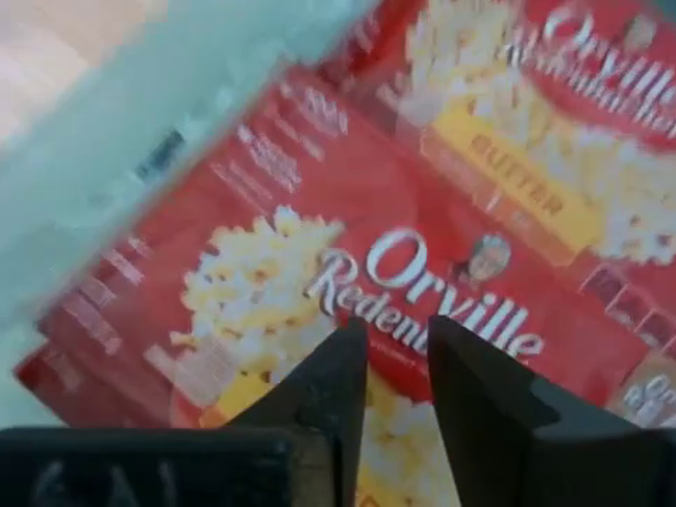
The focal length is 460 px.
Query: The surface at (597, 240) — depth?
Result: Maybe 0.132 m.
Query: Depth reading at the surface at (645, 230)?
Result: It's roughly 0.132 m from the lens.
Query: Please tell me whether the surface at (400, 392) or the surface at (116, 128) is farther from the camera.
Result: Probably the surface at (116, 128).
